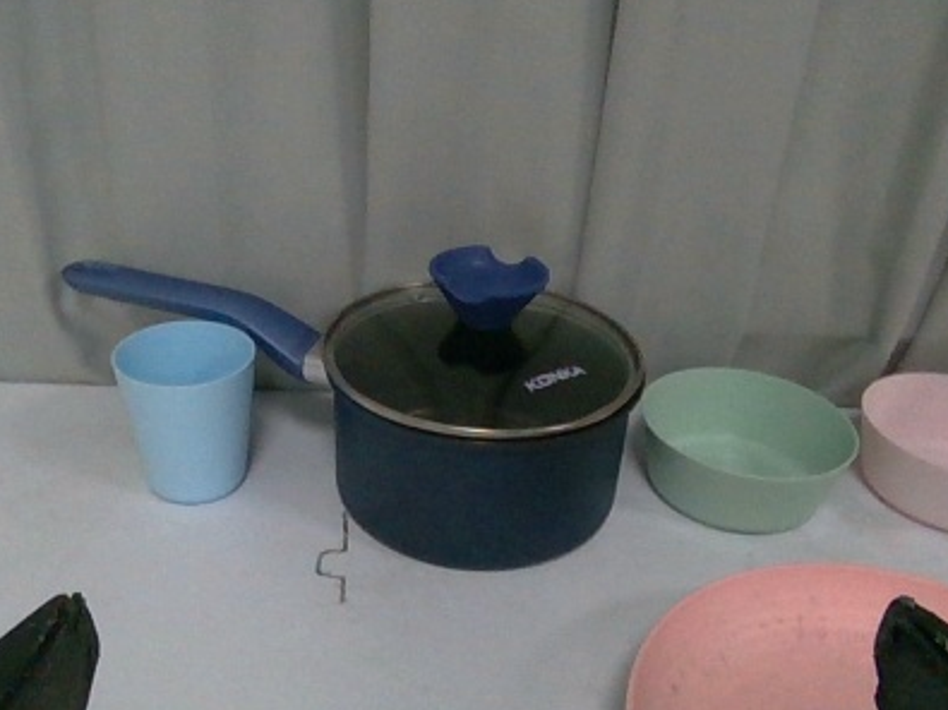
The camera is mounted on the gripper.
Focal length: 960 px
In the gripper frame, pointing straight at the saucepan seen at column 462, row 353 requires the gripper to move down.
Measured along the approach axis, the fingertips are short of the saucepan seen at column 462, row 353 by 37.3 cm.
